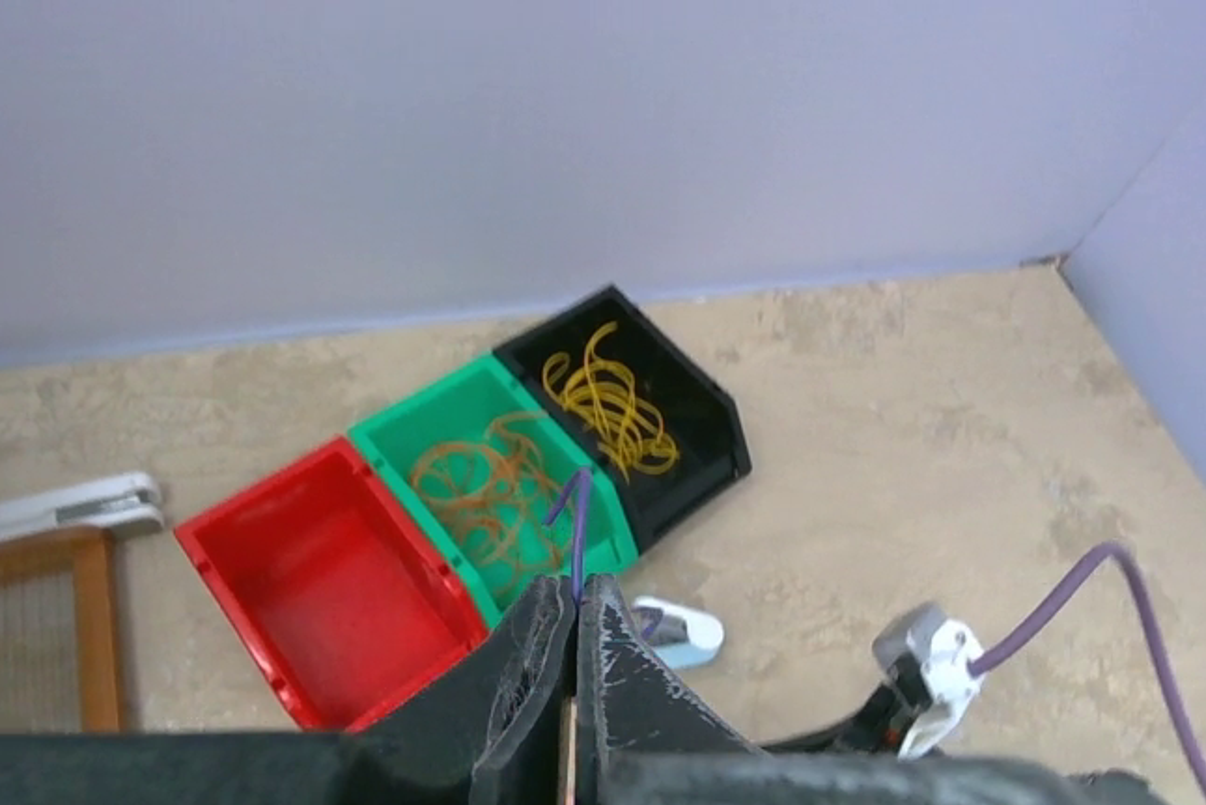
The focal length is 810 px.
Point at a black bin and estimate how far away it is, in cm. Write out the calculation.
Pixel: (659, 499)
Edges: (564, 311), (706, 502)
Span in pixels = sqrt((706 - 564)^2 + (502 - 311)^2) = 238 px
Physical span ≈ 18.2 cm
Distance from the camera = focal length * physical span / span in pixels = 810 * 18.2 / 238 = 61.9 cm
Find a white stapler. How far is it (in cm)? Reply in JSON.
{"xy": [111, 503], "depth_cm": 54.6}
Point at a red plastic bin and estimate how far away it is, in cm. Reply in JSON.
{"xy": [342, 596], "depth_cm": 56.0}
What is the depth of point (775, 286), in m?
0.781
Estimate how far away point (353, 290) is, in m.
0.657
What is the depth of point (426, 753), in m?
0.069
